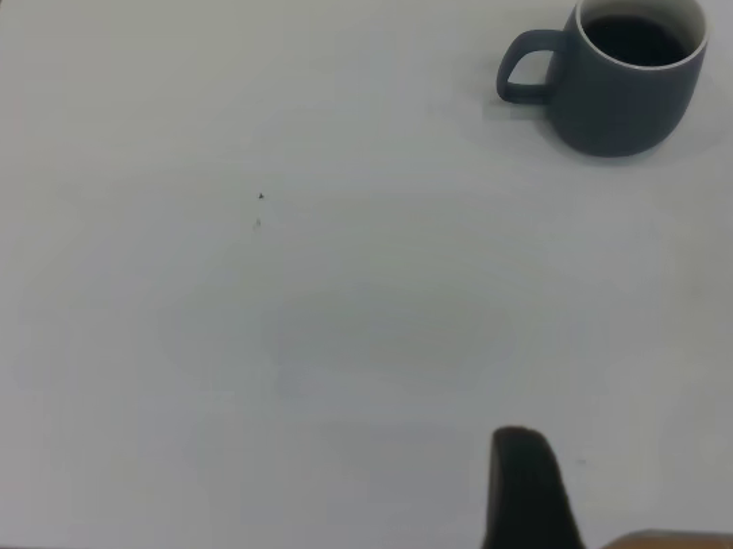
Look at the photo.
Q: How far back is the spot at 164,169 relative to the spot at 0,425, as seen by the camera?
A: The spot at 164,169 is farther by 8.6 cm.
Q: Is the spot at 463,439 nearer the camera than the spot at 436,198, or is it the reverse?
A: That's the spot at 463,439.
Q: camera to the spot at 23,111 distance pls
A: About 60.2 cm from the camera.
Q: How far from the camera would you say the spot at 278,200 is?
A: Depth: 55.9 cm.
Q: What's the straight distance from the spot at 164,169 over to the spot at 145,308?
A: ~10.7 cm
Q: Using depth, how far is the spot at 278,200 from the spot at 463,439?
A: It's about 20.4 cm.
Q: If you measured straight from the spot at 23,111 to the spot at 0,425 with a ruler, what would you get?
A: Estimated: 23.7 cm.
